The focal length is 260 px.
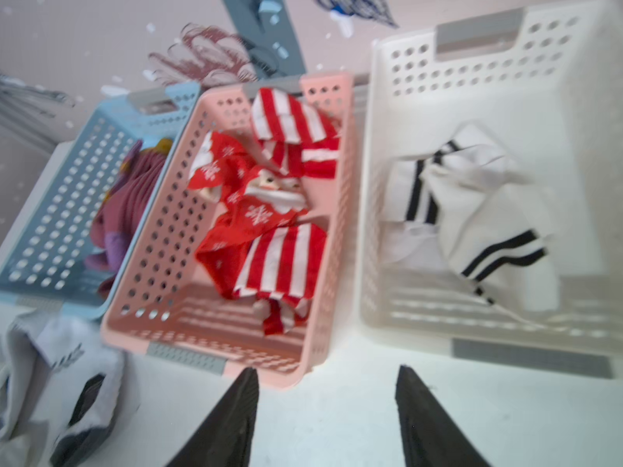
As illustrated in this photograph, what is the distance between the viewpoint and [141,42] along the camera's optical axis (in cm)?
42.5

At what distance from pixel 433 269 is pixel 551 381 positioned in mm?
118

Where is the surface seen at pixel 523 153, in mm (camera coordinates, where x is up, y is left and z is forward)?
(80, -229, 269)

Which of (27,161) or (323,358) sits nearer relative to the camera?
(323,358)

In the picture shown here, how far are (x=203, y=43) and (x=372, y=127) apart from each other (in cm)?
33.0

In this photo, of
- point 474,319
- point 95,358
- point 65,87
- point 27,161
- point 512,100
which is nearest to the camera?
point 474,319

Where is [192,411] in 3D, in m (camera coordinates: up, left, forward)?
(-0.175, 0.125, 0.285)

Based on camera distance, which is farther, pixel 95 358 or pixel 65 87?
pixel 65 87

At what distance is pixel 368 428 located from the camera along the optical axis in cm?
22.9

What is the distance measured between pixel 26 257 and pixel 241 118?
32.8 centimetres

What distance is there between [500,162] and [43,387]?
23.99 inches

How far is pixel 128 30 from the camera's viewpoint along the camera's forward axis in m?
0.412

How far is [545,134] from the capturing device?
0.268 metres

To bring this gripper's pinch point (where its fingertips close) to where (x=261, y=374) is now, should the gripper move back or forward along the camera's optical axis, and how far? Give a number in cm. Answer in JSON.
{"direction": "forward", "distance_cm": 9.7}

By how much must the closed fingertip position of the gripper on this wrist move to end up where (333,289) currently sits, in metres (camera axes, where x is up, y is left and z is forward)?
(-0.003, -0.018, 0.172)

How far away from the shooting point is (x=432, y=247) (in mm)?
263

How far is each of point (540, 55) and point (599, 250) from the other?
0.194m

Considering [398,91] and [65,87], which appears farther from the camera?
[65,87]

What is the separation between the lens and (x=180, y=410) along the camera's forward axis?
0.289 m

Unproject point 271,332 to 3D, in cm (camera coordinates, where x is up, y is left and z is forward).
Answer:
(-9.6, 4.0, 27.5)

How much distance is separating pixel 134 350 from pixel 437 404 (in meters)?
0.254

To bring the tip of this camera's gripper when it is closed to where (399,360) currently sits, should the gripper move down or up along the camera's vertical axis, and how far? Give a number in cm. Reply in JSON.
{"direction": "down", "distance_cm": 6.0}

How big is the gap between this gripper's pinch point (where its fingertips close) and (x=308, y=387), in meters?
0.186

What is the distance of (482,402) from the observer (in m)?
0.210

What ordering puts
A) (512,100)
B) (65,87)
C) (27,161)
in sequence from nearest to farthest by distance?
(512,100)
(65,87)
(27,161)

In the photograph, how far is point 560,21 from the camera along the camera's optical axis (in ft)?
0.768

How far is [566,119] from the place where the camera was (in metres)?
0.263
